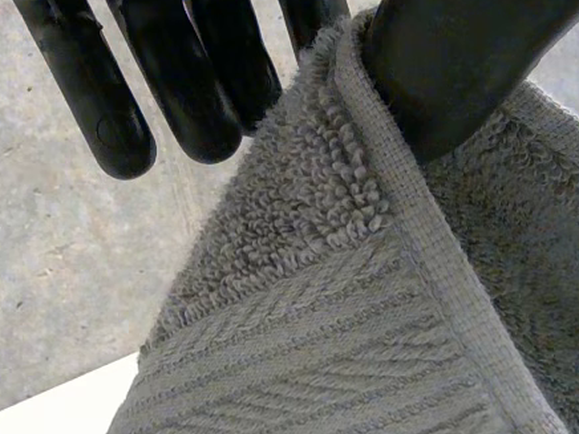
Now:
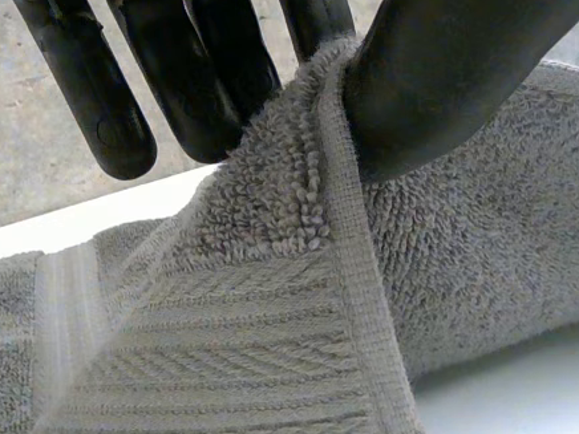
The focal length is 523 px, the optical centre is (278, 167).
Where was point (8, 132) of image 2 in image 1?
[40, 301]
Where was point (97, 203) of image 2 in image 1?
[130, 359]
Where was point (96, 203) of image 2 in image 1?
[128, 359]
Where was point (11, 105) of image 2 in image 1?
[42, 274]
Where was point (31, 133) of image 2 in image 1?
[62, 299]
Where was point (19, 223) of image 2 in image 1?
[52, 390]
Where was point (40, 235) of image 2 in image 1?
[70, 411]
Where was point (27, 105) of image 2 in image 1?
[57, 273]
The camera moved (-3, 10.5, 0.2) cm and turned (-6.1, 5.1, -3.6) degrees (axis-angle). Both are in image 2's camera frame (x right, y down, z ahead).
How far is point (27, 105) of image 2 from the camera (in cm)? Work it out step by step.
In image 1: (57, 273)
Lens distortion: small
Without the rotation = (57, 273) rotated by (6.1, -5.1, 3.6) degrees = (-1, 203)
Parallax in y = 203 - 105 = 98 px
Pixels from centre = 203 - 167 = 36 px
Depth = (focal length * move down - pixels from centre * move ahead) / parallax = (523 * 10.5 - 36 * 0.2) / 98 = (5491.5 - 7.2) / 98 = 5484.3 / 98 = 56.0 cm
